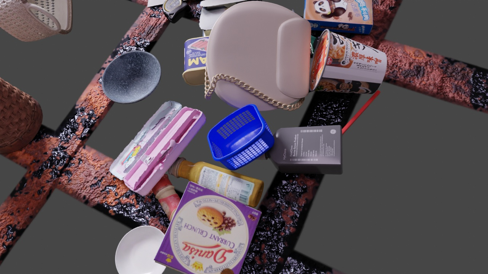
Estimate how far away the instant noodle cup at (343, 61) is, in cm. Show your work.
Endpoints: (311, 61), (387, 61)
Physical size: about 15.1 cm
Apparent size = 387 - 311 = 76 px
Focal length: about 350 px
Distance from the camera = focal length * physical size / apparent size = 350 * 15.1 / 76 = 69.5 cm
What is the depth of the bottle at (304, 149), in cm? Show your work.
Endpoints: (265, 154), (341, 152)
Physical size: about 14.6 cm
Apparent size = sqrt((341 - 265)^2 + (154 - 152)^2) = 76 px
Distance from the camera = focal length * physical size / apparent size = 350 * 14.6 / 76 = 67.2 cm
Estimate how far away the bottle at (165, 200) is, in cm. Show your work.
Endpoints: (165, 174), (170, 221)
Physical size: about 9.1 cm
Apparent size = sqrt((170 - 165)^2 + (221 - 174)^2) = 47 px
Distance from the camera = focal length * physical size / apparent size = 350 * 9.1 / 47 = 67.8 cm
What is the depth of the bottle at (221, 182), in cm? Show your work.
Endpoints: (174, 162), (261, 196)
Physical size: about 17.9 cm
Apparent size = sqrt((261 - 174)^2 + (196 - 162)^2) = 93 px
Distance from the camera = focal length * physical size / apparent size = 350 * 17.9 / 93 = 67.4 cm
